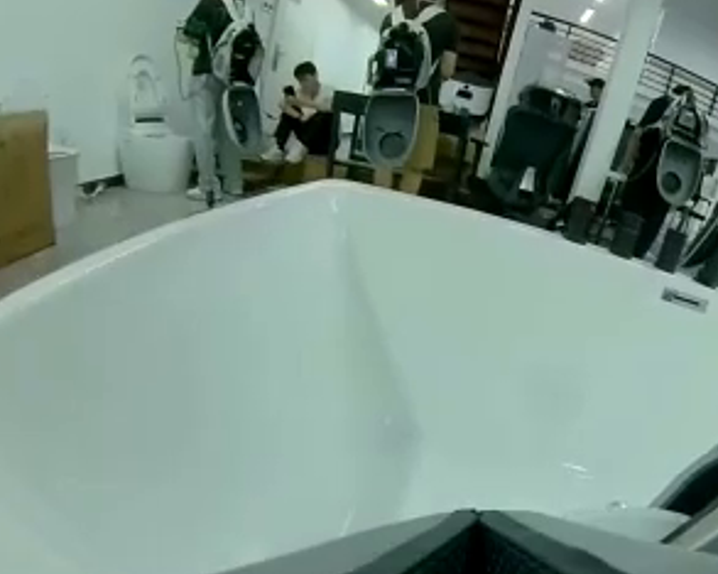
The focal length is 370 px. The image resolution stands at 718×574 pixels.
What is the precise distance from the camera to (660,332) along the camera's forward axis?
0.554m

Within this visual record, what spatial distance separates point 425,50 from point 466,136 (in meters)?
0.656

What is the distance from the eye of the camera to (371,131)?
237.8 centimetres

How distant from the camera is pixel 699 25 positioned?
504.3cm

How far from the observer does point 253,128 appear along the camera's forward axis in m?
2.729

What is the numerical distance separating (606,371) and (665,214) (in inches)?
84.52

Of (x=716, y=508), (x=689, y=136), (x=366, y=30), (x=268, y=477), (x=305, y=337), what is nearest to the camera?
(x=716, y=508)

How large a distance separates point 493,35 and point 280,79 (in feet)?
8.084

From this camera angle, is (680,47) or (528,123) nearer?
(528,123)

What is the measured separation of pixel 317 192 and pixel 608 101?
113.76 inches

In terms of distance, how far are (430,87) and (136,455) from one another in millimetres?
2520

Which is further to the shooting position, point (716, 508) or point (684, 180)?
point (684, 180)

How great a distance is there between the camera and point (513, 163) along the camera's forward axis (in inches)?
89.11

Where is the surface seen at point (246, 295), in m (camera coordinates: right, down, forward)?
(-0.133, 0.009, 0.454)

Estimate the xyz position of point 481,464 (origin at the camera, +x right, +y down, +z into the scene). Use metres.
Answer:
(0.228, 0.352, 0.648)

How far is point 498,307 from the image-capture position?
65.1 centimetres

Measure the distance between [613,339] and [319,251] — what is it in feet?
1.857

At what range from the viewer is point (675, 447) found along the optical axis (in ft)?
1.851

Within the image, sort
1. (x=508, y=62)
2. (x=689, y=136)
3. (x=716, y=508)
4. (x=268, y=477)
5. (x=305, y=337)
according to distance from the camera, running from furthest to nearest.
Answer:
(x=508, y=62), (x=689, y=136), (x=305, y=337), (x=268, y=477), (x=716, y=508)

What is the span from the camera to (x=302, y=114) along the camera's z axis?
3248 millimetres

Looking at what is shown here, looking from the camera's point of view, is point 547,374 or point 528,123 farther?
point 528,123

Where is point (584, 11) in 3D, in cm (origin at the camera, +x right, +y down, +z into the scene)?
(407.3, -586.6, 582.3)

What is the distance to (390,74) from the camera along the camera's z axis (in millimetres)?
2202
